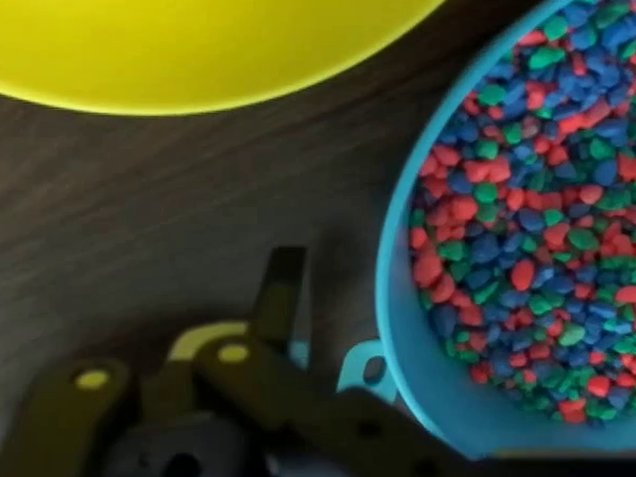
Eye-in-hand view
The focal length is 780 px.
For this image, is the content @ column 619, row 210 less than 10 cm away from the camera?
no
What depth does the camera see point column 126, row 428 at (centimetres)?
Point column 126, row 428 sits about 10.5 cm away.
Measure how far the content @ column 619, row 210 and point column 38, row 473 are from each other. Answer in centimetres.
~19.7 cm
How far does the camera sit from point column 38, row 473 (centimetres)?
Approximately 9.3 cm.
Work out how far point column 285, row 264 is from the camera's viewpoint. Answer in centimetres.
Depth: 14.7 cm.
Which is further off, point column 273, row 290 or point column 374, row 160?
Farther: point column 374, row 160
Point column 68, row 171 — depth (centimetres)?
Point column 68, row 171 sits about 24.5 cm away.
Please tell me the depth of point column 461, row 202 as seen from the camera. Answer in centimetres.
Somewhere near 22.5 cm.
